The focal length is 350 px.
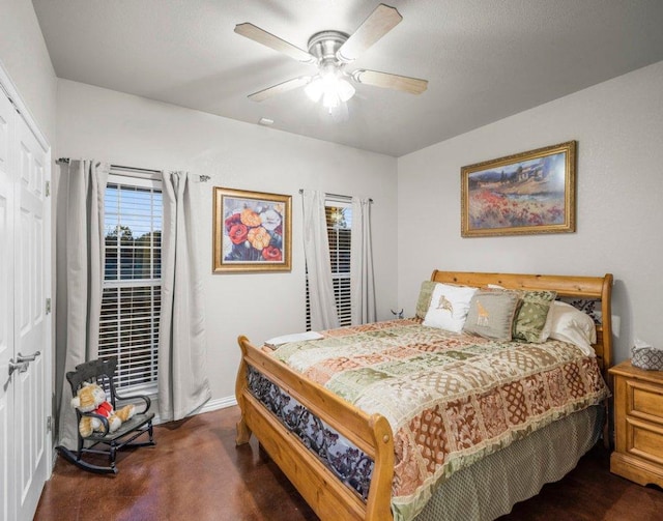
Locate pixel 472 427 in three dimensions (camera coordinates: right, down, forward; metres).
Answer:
(0.69, 0.81, 1.71)

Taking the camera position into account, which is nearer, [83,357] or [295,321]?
[83,357]

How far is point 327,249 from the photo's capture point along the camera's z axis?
13.0ft

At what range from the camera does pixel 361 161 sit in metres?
4.38

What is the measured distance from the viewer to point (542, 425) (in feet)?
6.61

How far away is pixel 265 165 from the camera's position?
12.1 ft

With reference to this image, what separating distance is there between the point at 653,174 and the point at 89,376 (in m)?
4.28

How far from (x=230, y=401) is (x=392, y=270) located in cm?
249

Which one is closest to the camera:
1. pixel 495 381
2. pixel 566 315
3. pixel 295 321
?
pixel 495 381

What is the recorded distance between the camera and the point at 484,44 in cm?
227

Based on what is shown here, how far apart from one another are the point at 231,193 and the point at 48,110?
146 centimetres

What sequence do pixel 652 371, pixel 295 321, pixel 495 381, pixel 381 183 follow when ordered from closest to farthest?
pixel 495 381, pixel 652 371, pixel 295 321, pixel 381 183

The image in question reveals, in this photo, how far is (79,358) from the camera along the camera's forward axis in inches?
103

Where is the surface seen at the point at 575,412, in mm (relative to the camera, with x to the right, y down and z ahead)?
(1609, 1005, 2324)

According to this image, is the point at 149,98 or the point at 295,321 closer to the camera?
the point at 149,98

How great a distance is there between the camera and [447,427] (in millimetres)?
1610

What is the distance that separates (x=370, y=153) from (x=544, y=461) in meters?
3.56

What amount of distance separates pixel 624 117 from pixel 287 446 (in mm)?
3341

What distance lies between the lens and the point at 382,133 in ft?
12.5

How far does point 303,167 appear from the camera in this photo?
392cm

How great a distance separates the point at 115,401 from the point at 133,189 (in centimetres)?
176

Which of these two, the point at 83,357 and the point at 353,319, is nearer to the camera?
the point at 83,357

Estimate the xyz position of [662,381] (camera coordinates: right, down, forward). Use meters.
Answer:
(1.99, 0.73, 2.12)
